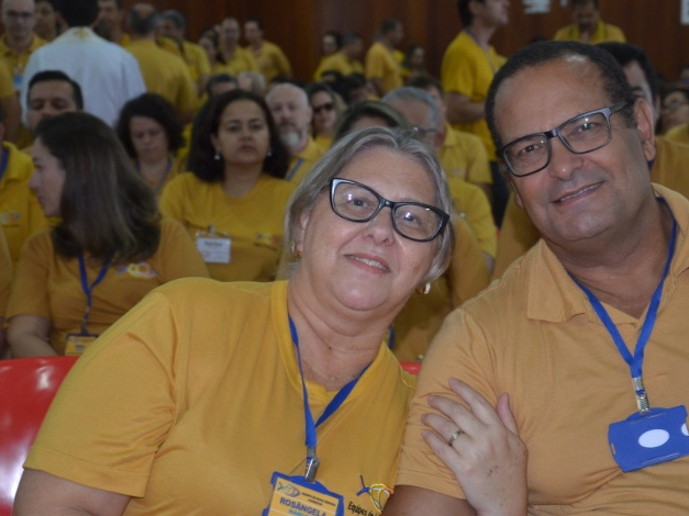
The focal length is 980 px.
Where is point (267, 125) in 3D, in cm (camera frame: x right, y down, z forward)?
(-36, -62, 466)

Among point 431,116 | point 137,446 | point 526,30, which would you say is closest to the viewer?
point 137,446

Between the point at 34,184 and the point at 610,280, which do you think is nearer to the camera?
the point at 610,280

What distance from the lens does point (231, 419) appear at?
5.53 ft

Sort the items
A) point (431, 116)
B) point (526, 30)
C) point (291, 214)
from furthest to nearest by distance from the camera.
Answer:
point (526, 30) > point (431, 116) > point (291, 214)

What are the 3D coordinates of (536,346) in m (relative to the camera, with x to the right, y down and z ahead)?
(0.36, 0.17, 1.82)

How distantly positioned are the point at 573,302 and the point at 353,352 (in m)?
0.43

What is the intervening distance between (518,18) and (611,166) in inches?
440

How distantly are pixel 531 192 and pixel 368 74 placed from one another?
9.55m

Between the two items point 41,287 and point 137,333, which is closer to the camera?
point 137,333

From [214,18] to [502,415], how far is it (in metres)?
12.3

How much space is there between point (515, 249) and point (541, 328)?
5.59 feet

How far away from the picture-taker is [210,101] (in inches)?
187

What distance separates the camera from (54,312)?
11.4 feet

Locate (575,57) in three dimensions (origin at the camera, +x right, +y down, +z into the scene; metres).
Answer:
(0.45, -0.39, 1.88)

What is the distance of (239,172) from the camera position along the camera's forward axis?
4.66 metres

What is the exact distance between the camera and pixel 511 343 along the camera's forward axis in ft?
6.00

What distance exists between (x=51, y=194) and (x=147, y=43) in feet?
15.9

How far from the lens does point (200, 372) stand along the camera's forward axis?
1.70 m

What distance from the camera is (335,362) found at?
1881 millimetres

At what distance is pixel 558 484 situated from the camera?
5.69 ft

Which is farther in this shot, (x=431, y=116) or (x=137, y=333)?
(x=431, y=116)

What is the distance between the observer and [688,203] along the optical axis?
194 cm
